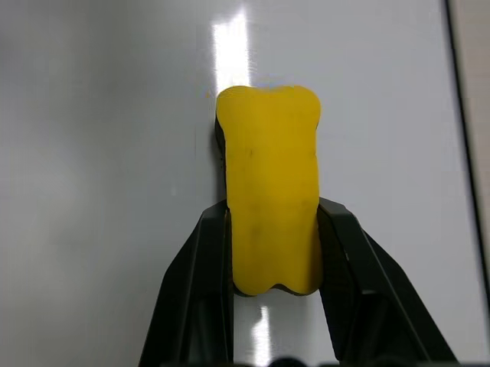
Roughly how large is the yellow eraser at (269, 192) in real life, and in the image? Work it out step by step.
Actual span ≈ 6.1 cm
Edges: (268, 88), (270, 287)
Apparent span = sqrt((270 - 268)^2 + (287 - 88)^2) = 199 px
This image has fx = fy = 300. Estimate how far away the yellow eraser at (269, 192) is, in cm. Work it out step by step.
Depth = focal length * actual span / apparent span = 300 * 6.1 / 199 = 9.2 cm
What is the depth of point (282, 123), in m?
0.095
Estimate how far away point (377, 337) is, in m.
0.063
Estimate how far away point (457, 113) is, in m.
0.141
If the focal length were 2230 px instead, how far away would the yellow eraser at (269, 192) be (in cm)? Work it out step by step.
Depth = focal length * actual span / apparent span = 2230 * 6.1 / 199 = 68.4 cm
